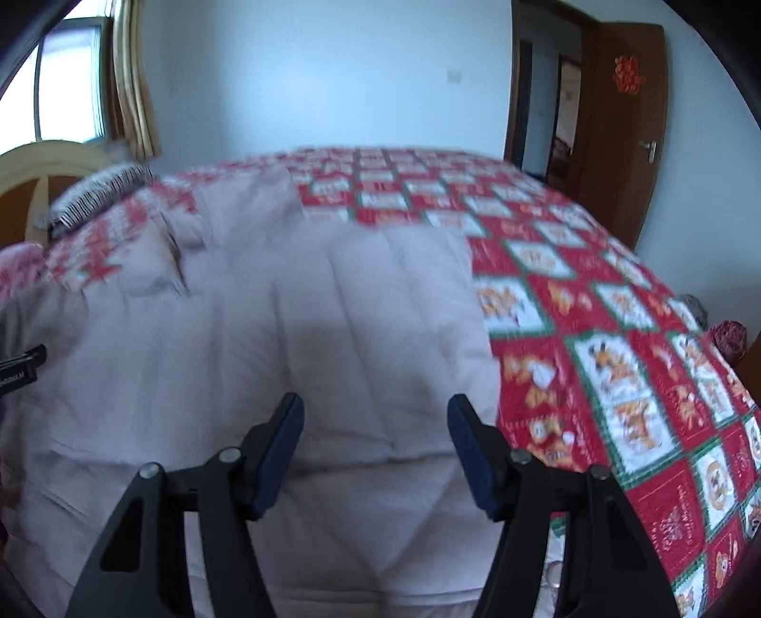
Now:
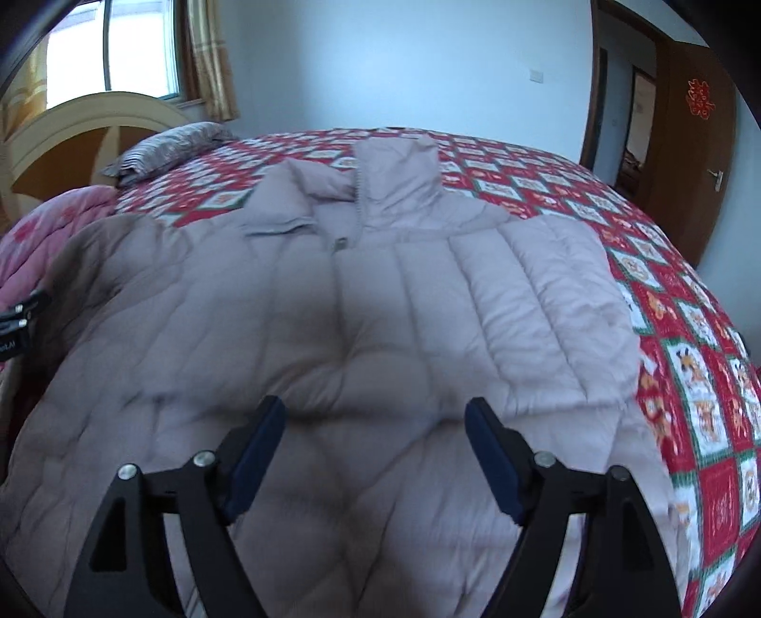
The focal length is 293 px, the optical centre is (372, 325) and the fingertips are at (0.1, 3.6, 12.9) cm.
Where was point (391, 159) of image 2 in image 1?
[233, 201]
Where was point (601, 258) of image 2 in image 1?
[452, 264]
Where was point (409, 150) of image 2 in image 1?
[252, 189]
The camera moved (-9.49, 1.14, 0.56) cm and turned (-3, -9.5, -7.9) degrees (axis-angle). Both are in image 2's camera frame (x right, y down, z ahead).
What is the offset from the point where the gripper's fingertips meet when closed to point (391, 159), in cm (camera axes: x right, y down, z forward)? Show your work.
In image 1: (233, 201)
Lens distortion: too large to triangulate
Estimated depth ≈ 25.8 cm
Right of the camera ≈ 1.9 cm
Down from the camera ≈ -16.5 cm
From the fingertips = (right, down, depth) - fingertips = (1.9, -16.5, 25.8) - (0.1, 3.6, 12.9) = (1.8, -20.1, 12.9) cm
Between the fingers? no
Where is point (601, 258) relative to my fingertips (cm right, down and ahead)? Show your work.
In image 1: (452, 264)
Lens distortion: too large to triangulate
Estimated depth ≈ 18.2 cm
Right of the camera ≈ 19.0 cm
Down from the camera ≈ -5.5 cm
From the fingertips = (right, down, depth) - fingertips = (19.0, -5.5, 18.2) - (0.1, 3.6, 12.9) = (18.9, -9.1, 5.3) cm
Between the fingers? no
